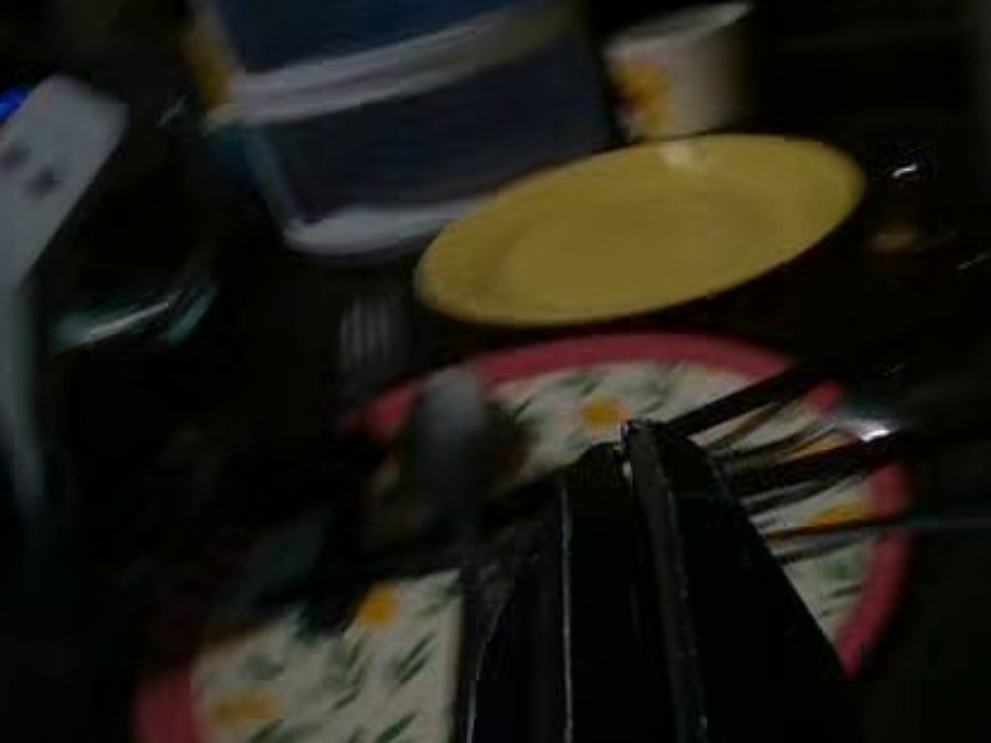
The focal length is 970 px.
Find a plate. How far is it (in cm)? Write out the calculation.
Pixel: (631, 232)
Endpoints: (416, 286), (859, 175)
Size in pixels = √((859 − 416)² + (286 − 175)²) = 457 px
Actual size ≈ 21.6 cm
Distance from the camera = focal length × actual size / size in pixels = 970 × 21.6 / 457 = 45.8 cm
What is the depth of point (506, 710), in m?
0.071
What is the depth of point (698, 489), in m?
0.090
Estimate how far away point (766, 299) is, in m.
0.404
